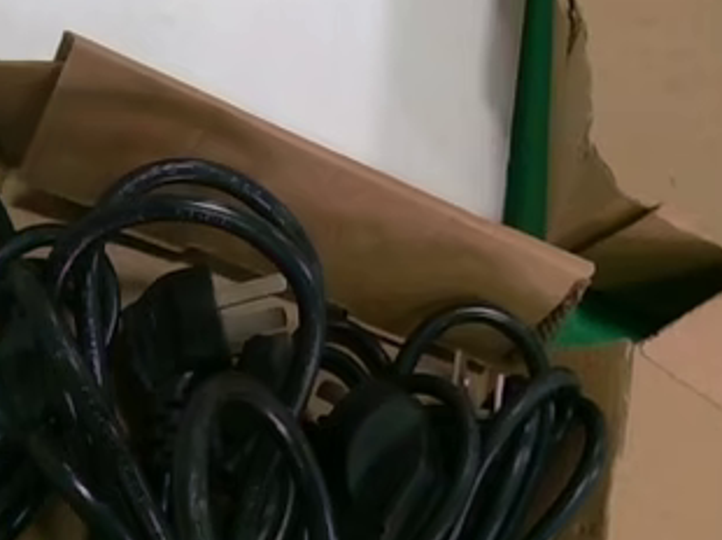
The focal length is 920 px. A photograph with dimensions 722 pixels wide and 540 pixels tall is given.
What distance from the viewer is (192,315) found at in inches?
9.86

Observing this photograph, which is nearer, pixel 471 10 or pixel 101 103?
pixel 101 103

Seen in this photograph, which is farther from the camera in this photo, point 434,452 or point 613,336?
point 613,336

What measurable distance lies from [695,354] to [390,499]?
0.443 feet

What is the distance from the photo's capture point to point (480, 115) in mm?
373

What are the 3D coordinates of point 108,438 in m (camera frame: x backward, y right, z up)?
(-0.198, -0.056, -0.038)

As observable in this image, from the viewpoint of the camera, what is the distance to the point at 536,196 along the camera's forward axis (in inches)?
13.68

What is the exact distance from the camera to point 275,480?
0.215 m

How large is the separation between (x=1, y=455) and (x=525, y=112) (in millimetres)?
240

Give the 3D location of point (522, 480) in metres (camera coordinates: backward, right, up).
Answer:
(-0.262, 0.045, -0.059)

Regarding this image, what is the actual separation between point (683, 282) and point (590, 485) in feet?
0.364

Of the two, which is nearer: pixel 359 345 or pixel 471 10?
pixel 359 345

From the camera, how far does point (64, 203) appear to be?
0.273 m

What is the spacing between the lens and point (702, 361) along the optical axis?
0.323 m

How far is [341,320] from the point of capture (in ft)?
0.950

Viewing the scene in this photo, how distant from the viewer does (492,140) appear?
0.371 metres

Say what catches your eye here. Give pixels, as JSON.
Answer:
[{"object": "cords", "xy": [185, 471]}]

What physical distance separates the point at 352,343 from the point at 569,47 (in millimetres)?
142
